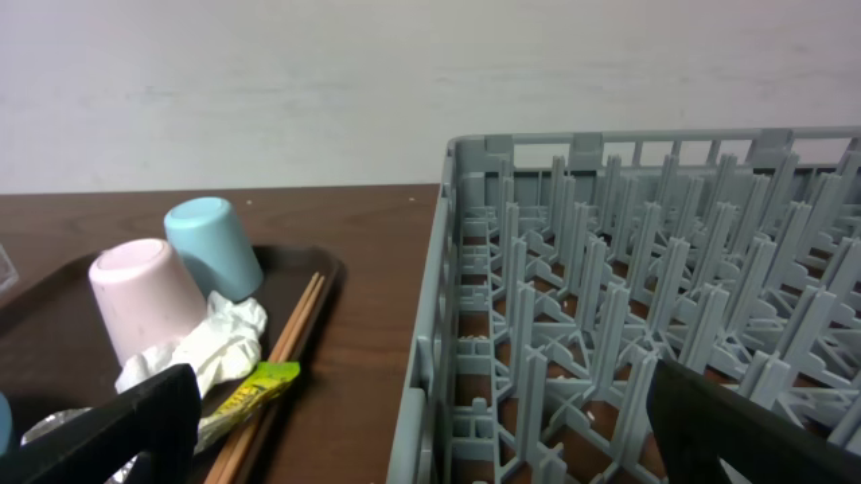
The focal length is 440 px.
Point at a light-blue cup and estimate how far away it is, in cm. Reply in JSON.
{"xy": [207, 237], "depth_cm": 37.0}
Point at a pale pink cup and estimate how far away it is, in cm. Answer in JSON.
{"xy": [151, 301], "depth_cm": 31.0}
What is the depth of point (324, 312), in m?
0.383
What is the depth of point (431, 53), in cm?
53.2
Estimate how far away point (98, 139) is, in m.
0.621
